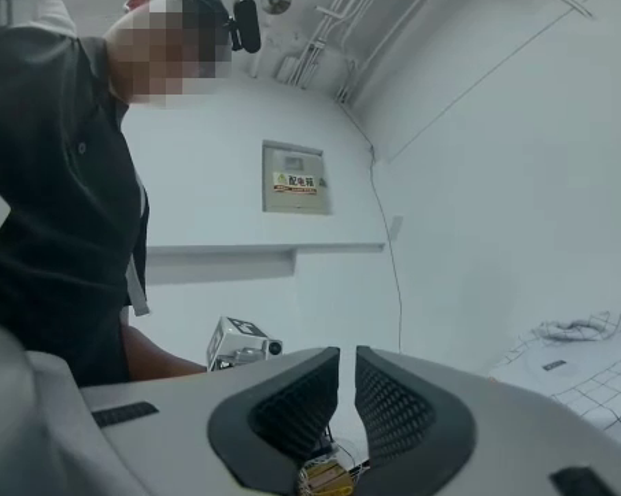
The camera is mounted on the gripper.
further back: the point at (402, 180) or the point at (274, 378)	the point at (402, 180)
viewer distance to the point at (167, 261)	110.9 centimeters
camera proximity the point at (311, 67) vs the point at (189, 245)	the point at (189, 245)
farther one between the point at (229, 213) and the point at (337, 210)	the point at (337, 210)
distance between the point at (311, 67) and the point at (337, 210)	139.7 centimeters
